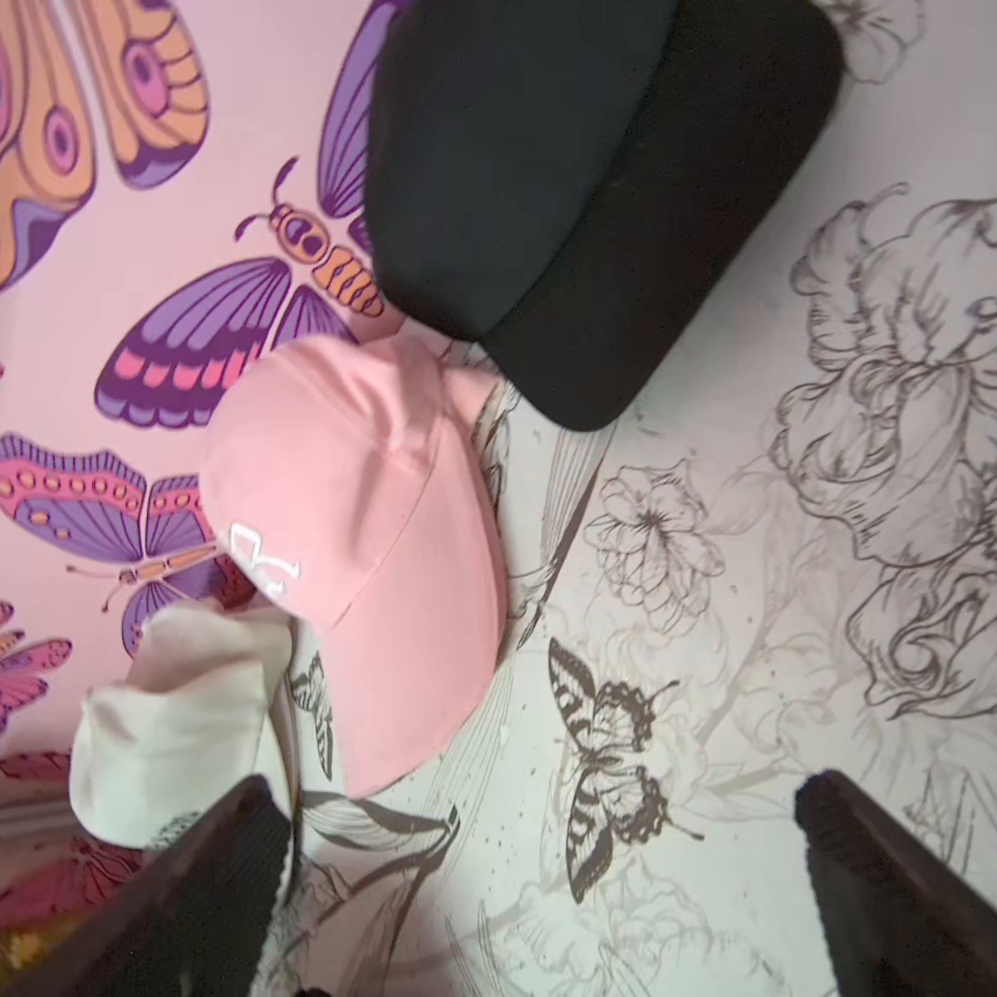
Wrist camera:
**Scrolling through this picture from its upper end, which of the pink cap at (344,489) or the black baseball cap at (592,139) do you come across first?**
the black baseball cap

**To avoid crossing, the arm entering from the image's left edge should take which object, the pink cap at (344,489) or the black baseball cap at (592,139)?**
the pink cap

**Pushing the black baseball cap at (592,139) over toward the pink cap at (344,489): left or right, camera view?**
left

